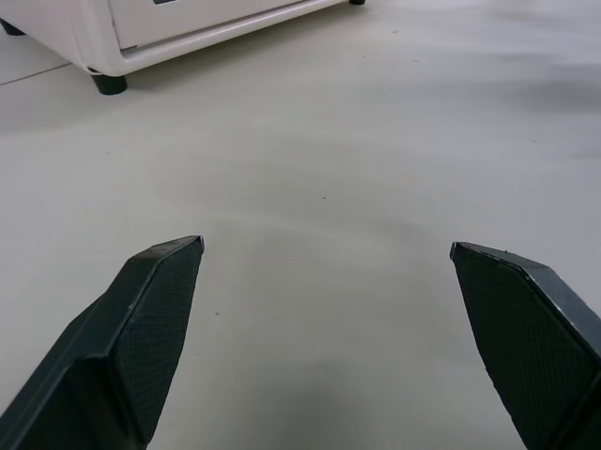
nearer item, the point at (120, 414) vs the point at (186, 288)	the point at (120, 414)
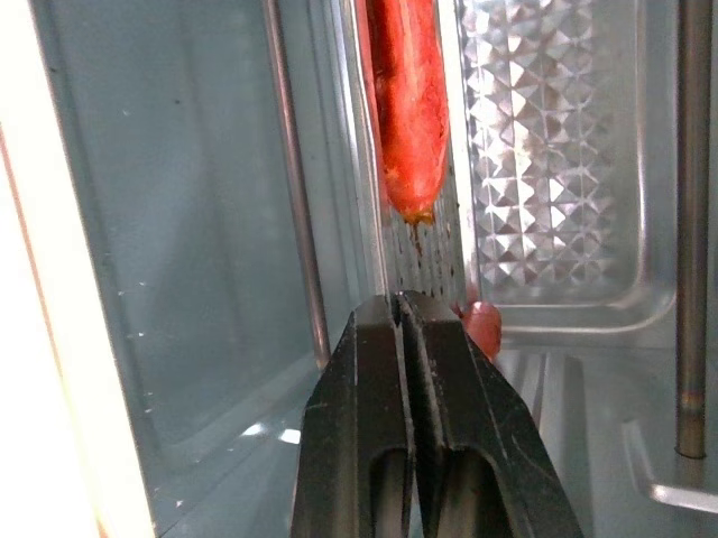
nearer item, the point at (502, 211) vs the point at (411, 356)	the point at (411, 356)
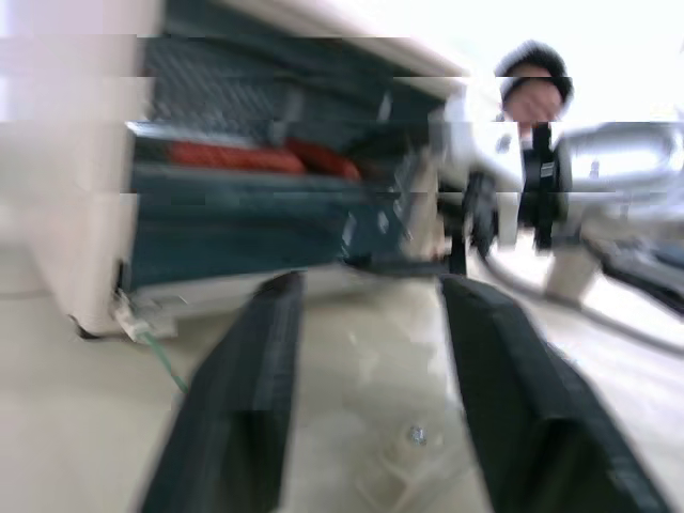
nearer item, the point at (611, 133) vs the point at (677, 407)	the point at (611, 133)
